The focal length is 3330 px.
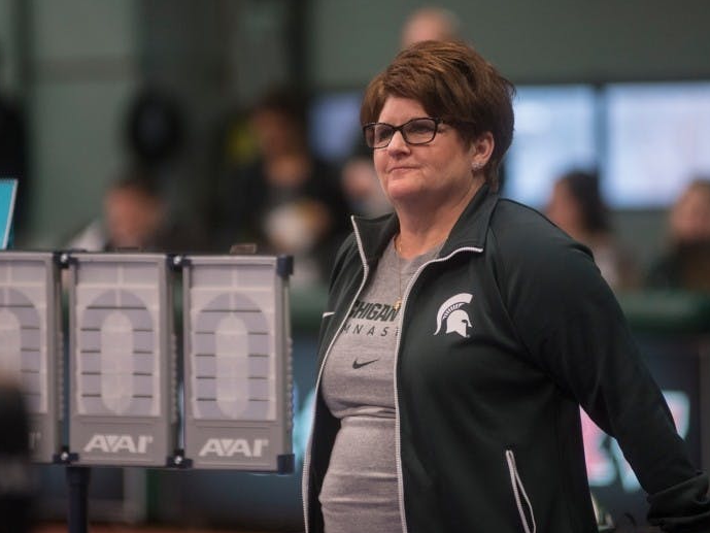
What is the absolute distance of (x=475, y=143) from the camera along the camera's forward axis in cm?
696

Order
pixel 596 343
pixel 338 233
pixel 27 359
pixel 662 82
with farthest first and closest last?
pixel 662 82 → pixel 338 233 → pixel 27 359 → pixel 596 343

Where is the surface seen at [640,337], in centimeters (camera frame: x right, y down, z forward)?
(117, 29, 1372)

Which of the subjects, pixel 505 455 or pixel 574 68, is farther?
pixel 574 68

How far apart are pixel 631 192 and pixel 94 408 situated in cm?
2056

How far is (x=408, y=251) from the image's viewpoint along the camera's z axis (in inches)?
278

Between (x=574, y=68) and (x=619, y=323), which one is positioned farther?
(x=574, y=68)

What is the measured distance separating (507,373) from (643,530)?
5.09 feet

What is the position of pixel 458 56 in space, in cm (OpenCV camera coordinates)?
(21, -43, 688)

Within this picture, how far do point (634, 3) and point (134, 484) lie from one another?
13.2 meters

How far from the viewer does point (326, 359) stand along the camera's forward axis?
6995 mm

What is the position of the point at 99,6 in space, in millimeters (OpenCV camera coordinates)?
(-2154, -2188, 28075)

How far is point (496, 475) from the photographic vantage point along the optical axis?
6.42 meters

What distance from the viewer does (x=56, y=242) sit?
27.9m

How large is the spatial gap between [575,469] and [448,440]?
269 mm

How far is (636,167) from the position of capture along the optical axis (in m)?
27.9

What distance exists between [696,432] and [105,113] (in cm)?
1548

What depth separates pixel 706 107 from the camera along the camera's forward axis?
2757 cm

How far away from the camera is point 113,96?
92.1 ft

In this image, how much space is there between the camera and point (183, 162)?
28986 mm

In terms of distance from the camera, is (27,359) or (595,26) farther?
(595,26)

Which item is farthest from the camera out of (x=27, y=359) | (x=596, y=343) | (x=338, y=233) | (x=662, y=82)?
(x=662, y=82)

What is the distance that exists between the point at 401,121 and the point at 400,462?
78cm
